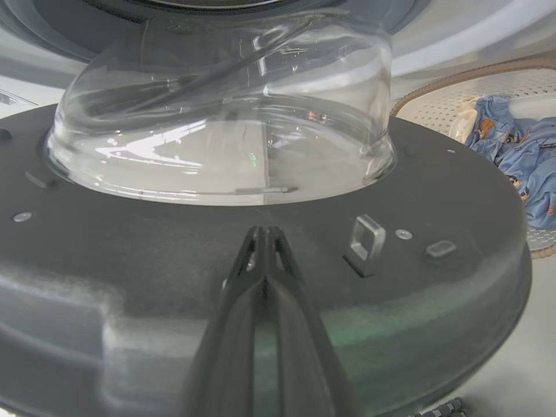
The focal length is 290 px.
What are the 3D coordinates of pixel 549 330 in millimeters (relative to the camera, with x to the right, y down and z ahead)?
(415, 186, 440)

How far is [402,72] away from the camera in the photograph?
392 millimetres

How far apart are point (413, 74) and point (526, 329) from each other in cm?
44.2

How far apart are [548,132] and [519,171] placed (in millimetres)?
75

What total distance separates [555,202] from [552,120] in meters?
0.13

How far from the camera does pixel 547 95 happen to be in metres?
0.39

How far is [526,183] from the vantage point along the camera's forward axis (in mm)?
397

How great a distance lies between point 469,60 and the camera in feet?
1.10

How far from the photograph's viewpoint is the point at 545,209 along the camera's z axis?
376 millimetres

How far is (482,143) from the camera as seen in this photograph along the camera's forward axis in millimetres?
471

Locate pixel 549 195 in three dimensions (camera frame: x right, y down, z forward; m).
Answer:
(0.333, -0.016, 0.368)

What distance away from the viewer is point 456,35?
309 mm

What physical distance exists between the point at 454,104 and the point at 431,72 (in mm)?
122

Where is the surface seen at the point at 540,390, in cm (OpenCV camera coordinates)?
(41.7, 28.9, 44.6)

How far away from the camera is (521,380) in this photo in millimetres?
471

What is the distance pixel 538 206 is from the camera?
0.38 m

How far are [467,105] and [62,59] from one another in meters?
0.54

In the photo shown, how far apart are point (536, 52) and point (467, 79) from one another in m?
0.10
